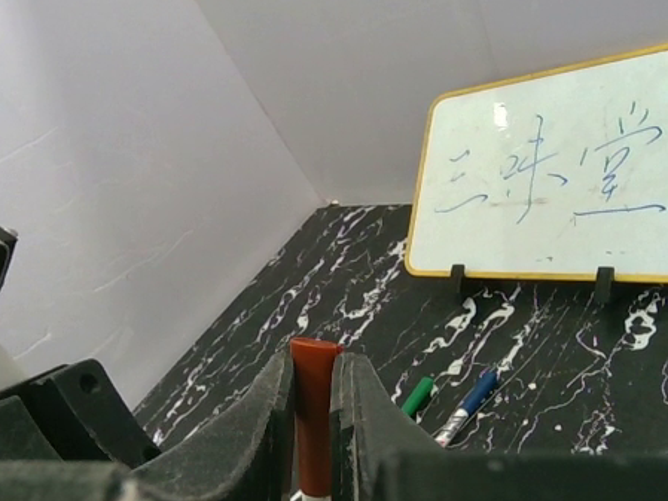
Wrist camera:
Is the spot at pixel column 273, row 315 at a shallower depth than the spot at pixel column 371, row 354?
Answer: nope
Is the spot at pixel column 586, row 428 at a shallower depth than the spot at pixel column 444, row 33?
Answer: yep
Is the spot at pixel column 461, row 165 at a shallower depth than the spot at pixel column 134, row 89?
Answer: yep
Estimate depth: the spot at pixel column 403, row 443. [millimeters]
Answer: 84
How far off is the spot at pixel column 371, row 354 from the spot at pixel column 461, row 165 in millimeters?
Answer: 223
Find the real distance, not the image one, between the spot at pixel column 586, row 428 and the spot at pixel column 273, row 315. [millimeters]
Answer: 446
